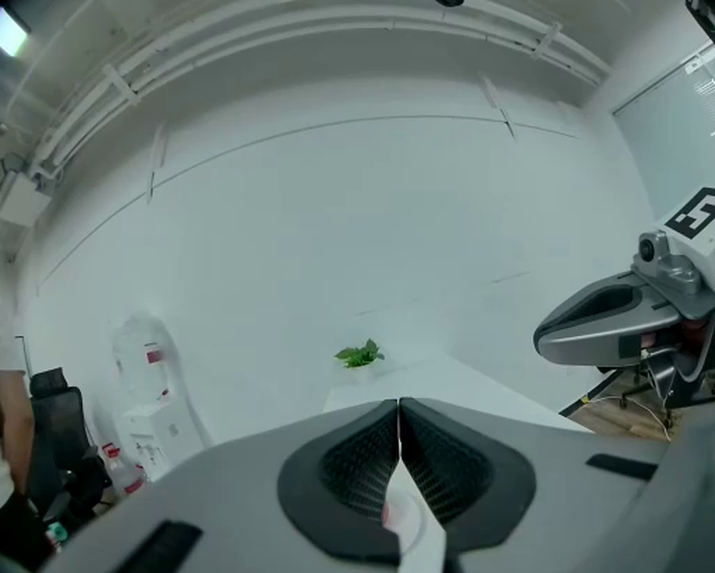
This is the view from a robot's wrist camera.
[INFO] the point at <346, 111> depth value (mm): 1073
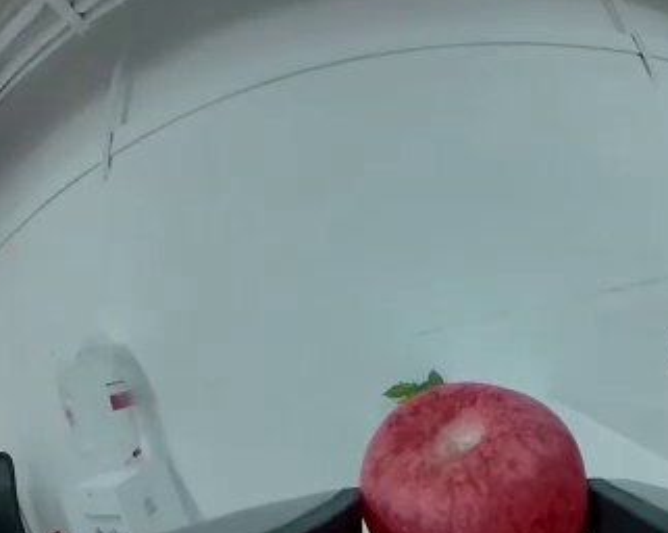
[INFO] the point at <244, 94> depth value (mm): 1322
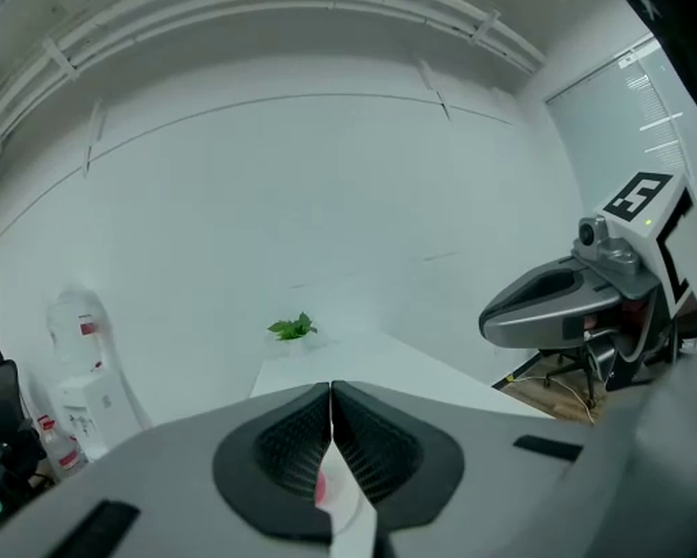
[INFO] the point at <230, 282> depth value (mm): 859
